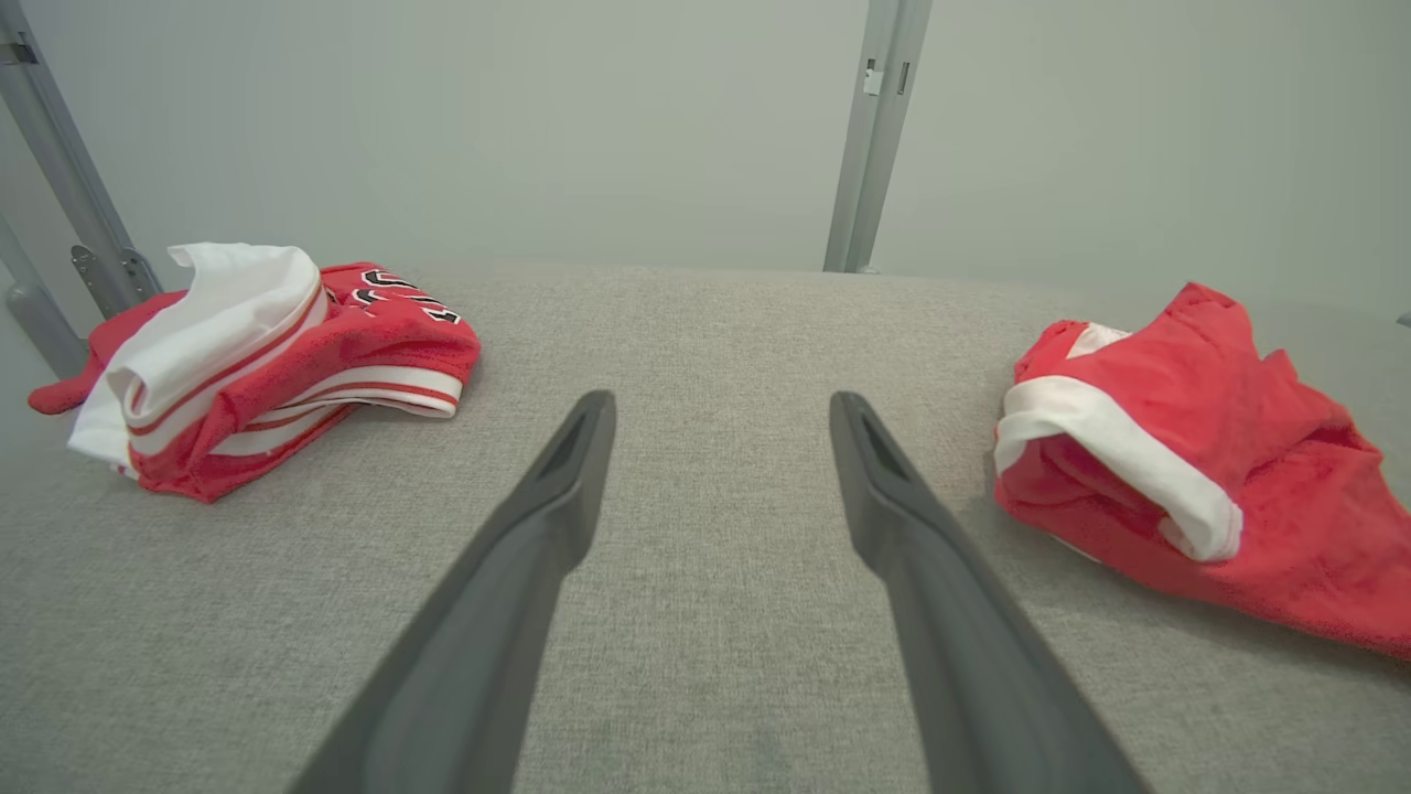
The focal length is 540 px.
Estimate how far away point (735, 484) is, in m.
0.22
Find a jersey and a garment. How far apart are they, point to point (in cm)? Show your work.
Jersey: pixel (265, 354), depth ≈ 20.7 cm
Garment: pixel (1202, 463), depth ≈ 17.3 cm
Gap across the image ≈ 34.0 cm
Depth gap = 20.7 - 17.3 = 3.4 cm
Distance = √(gap across the image² + depth gap²) = √(34.0² + 3.4²) = 34.2 cm
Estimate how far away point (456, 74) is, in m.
0.56
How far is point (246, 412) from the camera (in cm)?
19.5
